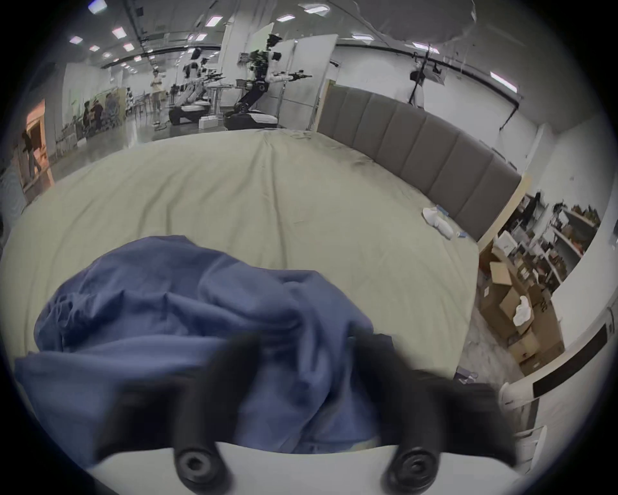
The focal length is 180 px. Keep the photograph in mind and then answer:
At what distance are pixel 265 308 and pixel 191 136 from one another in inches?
34.38

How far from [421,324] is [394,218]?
295mm

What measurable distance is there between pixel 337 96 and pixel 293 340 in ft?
3.898

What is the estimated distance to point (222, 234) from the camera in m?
0.259

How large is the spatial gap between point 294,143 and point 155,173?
1.854 feet

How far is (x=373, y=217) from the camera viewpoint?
0.413 metres

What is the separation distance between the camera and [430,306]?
26.5 cm

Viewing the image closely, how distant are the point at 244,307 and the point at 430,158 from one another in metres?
0.860

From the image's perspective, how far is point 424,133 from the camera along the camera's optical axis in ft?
1.911

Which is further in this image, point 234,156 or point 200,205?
point 234,156

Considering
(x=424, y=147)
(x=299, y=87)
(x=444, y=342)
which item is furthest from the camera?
(x=299, y=87)

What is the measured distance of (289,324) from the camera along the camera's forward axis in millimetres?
129

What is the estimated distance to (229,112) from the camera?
1.842 meters

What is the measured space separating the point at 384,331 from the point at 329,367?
0.137 m

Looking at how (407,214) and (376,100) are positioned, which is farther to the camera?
(376,100)

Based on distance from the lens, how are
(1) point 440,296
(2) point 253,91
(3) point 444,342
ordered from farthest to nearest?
(2) point 253,91 → (1) point 440,296 → (3) point 444,342

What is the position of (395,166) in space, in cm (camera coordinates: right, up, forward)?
(41.1, 39.0, 75.3)

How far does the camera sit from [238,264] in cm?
16.2

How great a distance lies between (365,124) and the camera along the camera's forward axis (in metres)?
0.777

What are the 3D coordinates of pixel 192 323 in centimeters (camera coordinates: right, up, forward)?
(-9.6, -6.2, 12.3)

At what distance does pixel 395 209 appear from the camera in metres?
0.486

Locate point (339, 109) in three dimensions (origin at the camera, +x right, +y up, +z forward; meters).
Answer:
(0.175, 0.799, 0.849)

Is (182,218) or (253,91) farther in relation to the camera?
(253,91)
